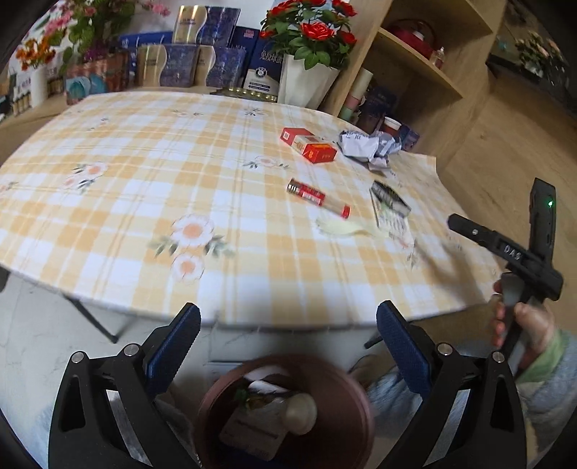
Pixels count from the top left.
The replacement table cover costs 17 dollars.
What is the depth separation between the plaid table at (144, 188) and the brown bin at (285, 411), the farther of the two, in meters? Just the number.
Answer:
0.128
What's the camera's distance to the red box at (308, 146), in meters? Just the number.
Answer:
0.342
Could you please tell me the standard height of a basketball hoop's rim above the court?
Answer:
A standard basketball rim is 10 feet, or about 3.05 metres, above the court.
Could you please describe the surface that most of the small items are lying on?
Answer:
They are lying on a table covered with a checked cloth with a floral pattern.
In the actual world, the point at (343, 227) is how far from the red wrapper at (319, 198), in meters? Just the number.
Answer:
0.046
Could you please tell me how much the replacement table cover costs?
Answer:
The replacement table cover costs 17 dollars.
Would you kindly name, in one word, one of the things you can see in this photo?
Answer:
Flowers
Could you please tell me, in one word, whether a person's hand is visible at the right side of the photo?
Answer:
Yes
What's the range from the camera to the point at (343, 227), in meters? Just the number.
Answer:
0.261
